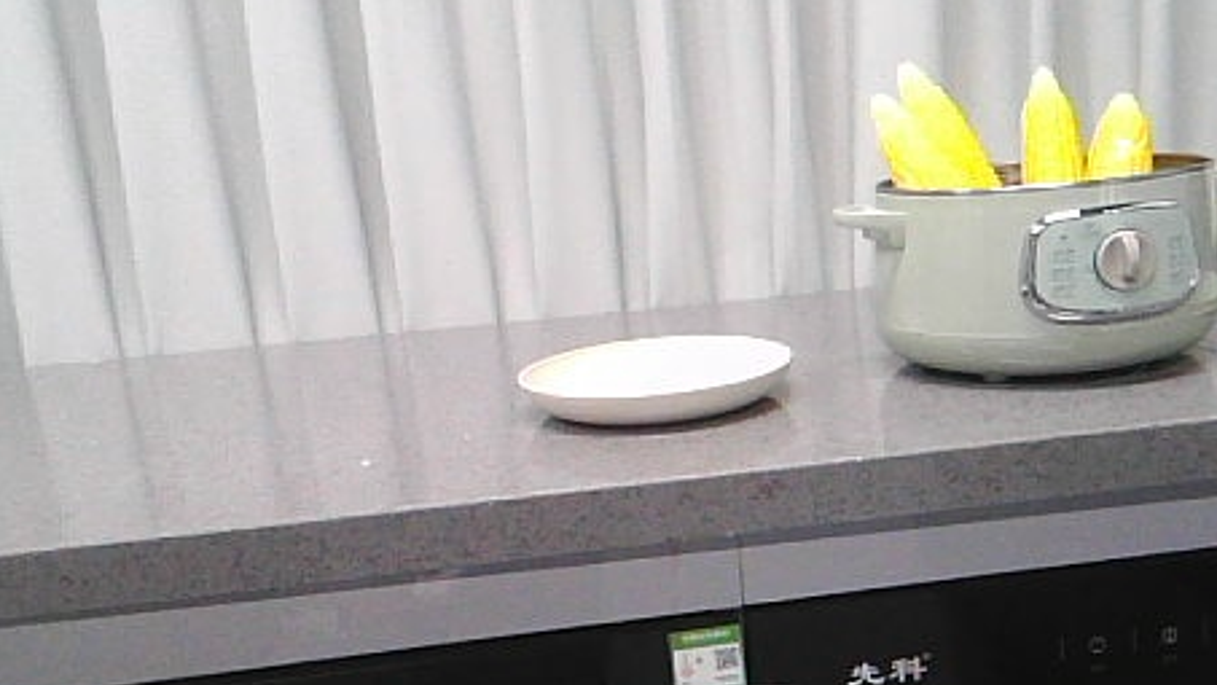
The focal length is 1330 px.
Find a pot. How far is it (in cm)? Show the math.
Position in the image: (1019, 278)
Edges: (1036, 185), (1054, 373)
Apparent size = √((1054 - 1036)² + (373 - 185)²) = 189 px
Actual size ≈ 12.3 cm
Distance = focal length · actual size / apparent size = 1330 · 12.3 / 189 = 86.6 cm
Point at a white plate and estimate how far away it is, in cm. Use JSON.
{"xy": [605, 396], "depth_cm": 85.8}
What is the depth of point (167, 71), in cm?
127.1
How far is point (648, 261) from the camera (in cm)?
136.9
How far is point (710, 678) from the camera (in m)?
0.812
